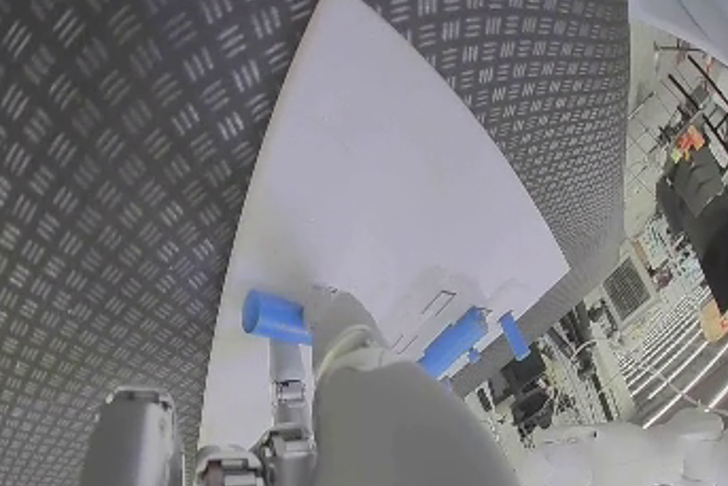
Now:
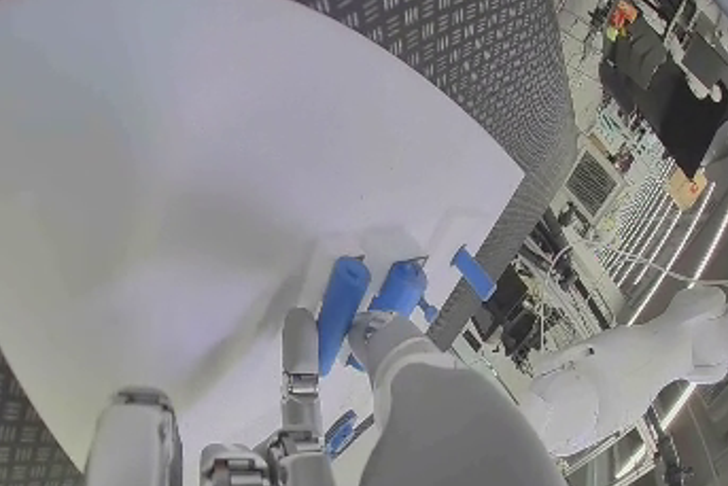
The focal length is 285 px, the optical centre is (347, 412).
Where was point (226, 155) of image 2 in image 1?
[414, 195]
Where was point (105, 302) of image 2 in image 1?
[308, 243]
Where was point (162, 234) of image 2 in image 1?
[361, 221]
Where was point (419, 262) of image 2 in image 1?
[483, 312]
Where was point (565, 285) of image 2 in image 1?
[582, 375]
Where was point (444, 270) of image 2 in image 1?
[493, 326]
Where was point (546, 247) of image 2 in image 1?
[572, 336]
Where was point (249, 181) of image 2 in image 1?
[416, 215]
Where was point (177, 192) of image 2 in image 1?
[382, 201]
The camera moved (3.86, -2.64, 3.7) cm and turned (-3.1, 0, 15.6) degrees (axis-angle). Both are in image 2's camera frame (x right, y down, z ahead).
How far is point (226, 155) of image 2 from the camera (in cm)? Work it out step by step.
Same point in image 1: (414, 195)
Lens distortion: too large to triangulate
Depth by eye ≈ 6.0 cm
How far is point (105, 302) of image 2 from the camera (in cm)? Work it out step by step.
Same point in image 1: (308, 243)
Lens distortion: too large to triangulate
Depth by eye ≈ 6.0 cm
